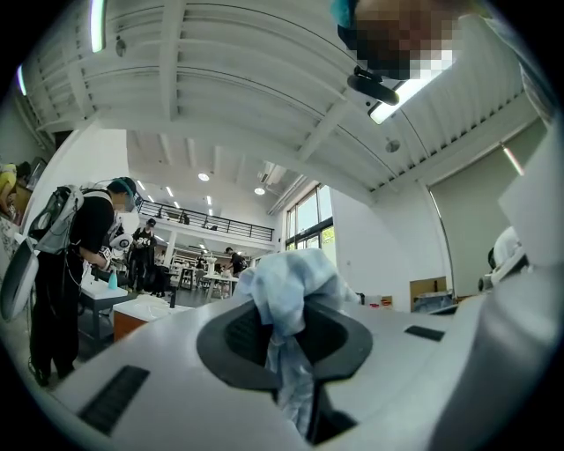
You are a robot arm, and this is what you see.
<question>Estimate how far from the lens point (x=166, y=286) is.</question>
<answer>165.0 centimeters</answer>
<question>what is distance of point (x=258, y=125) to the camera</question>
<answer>154.7 centimeters</answer>
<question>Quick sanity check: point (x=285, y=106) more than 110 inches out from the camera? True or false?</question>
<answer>false</answer>
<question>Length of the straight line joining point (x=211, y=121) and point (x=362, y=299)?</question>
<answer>368.8 centimeters</answer>
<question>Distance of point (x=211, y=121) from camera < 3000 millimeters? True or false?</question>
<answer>true</answer>
